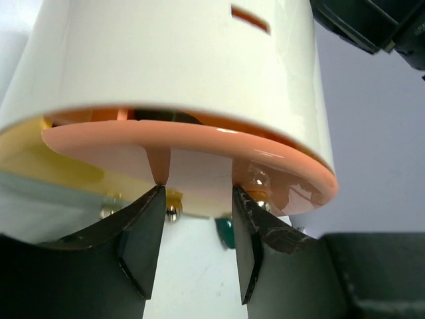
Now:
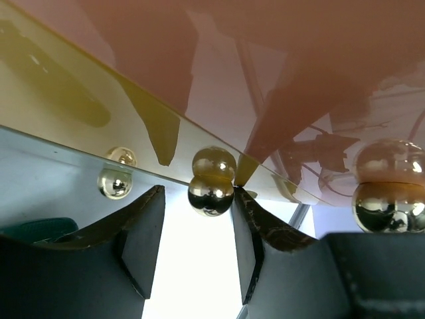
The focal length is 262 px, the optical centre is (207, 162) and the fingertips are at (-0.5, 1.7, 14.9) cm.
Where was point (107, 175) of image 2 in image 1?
[105, 209]
